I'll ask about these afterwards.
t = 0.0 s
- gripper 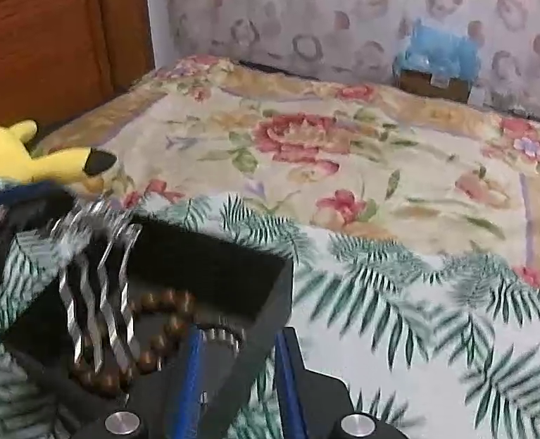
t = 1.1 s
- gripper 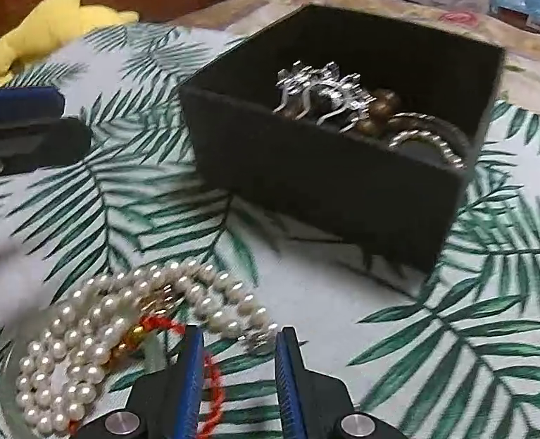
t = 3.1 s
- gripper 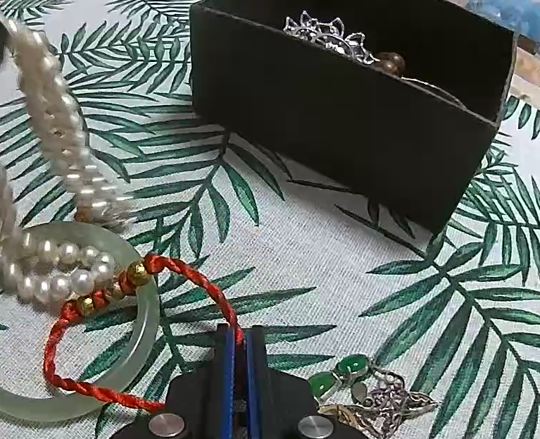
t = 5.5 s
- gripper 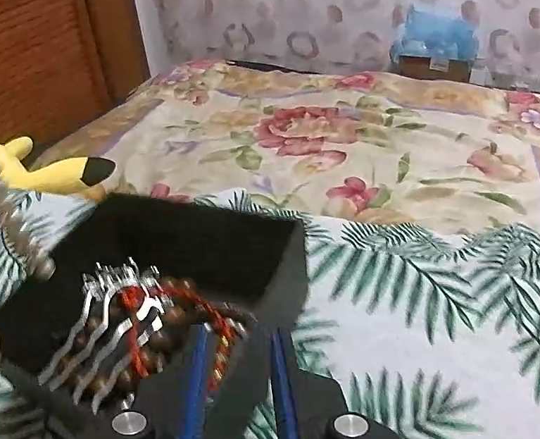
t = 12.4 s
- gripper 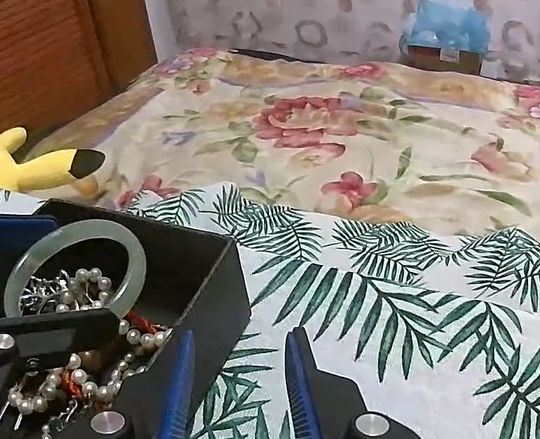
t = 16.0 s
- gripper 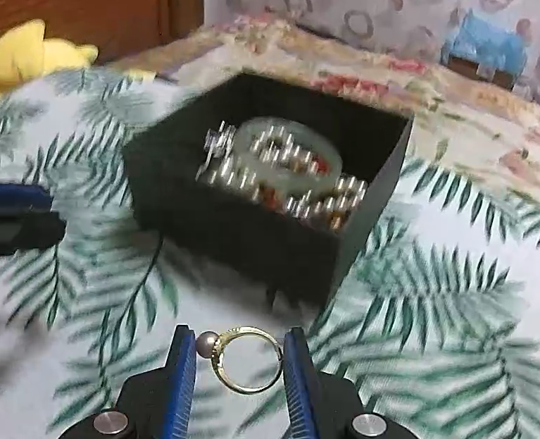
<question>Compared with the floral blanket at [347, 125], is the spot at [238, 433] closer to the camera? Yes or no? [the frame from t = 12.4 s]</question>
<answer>yes</answer>
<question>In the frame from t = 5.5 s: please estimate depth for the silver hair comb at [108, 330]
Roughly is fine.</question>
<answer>8 in</answer>
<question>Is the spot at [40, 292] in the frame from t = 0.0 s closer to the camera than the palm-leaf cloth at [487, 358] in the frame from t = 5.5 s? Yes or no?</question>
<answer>no</answer>
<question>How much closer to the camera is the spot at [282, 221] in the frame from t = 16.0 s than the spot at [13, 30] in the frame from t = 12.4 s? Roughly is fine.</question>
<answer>29 in</answer>
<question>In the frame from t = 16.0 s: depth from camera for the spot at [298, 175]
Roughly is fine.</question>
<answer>11 in</answer>
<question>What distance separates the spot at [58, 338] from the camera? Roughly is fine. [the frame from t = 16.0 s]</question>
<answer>8 in</answer>
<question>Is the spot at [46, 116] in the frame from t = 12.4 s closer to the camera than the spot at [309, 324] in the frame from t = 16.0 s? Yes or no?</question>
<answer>no</answer>
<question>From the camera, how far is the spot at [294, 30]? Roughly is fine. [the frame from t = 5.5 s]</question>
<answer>76 in</answer>
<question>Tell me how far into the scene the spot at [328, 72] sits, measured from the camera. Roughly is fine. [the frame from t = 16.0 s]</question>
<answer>47 in</answer>
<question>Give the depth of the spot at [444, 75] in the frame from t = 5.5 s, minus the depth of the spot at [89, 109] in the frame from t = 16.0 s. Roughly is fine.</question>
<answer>47 in</answer>
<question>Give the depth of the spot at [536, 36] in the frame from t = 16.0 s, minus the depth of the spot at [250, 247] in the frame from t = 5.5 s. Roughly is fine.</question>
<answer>52 in</answer>
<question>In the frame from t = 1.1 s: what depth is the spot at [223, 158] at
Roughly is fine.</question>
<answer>8 in</answer>
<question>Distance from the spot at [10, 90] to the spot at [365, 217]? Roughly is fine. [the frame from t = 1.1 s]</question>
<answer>6 in</answer>
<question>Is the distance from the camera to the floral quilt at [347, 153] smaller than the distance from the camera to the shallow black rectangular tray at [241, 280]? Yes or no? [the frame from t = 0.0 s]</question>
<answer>no</answer>
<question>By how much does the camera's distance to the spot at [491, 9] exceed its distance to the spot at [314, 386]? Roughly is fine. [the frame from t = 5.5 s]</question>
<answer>57 in</answer>
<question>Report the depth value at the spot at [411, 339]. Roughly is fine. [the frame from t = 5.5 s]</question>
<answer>9 in</answer>
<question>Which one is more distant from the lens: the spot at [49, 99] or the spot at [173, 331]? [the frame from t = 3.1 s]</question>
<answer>the spot at [173, 331]</answer>
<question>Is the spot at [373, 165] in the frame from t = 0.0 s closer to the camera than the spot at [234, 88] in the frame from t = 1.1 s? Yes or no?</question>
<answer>no</answer>
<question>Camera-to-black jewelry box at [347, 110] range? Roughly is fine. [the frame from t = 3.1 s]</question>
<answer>6 in</answer>
